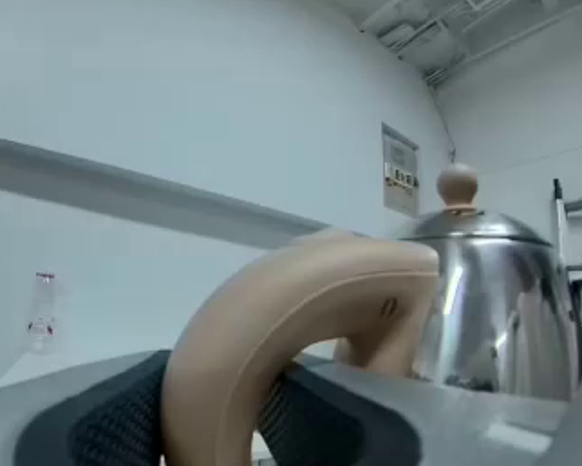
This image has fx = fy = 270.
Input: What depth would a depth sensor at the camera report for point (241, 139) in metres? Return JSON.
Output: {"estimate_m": 1.059}
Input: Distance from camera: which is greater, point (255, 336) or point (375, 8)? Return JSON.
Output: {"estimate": "point (375, 8)"}
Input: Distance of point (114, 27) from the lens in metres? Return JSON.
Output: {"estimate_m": 0.764}
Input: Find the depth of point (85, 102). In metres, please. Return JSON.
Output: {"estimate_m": 0.702}
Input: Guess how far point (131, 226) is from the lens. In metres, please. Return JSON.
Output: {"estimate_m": 0.918}
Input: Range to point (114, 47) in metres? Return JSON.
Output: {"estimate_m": 0.765}
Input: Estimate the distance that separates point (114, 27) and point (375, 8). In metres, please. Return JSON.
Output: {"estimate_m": 1.686}
